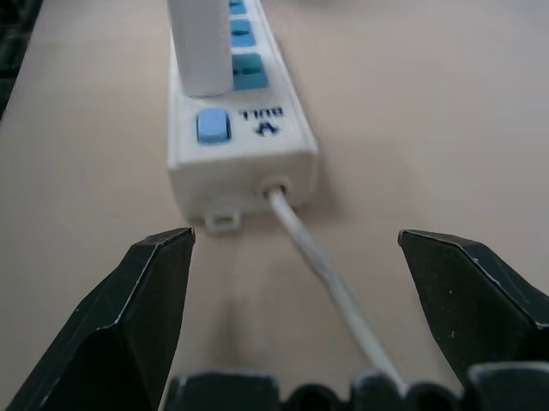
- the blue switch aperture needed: 13mm
